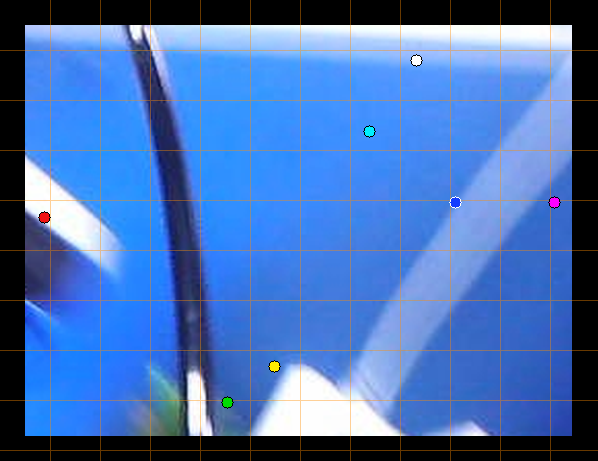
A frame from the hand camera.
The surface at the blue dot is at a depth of 634 millimetres.
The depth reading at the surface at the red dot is 258 millimetres.
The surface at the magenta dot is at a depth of 645 millimetres.
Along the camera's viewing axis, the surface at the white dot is 588 millimetres out.
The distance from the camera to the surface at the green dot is 675 millimetres.
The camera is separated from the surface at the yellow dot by 670 millimetres.
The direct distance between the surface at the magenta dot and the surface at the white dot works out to 146 millimetres.
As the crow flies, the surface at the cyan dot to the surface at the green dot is 221 millimetres.
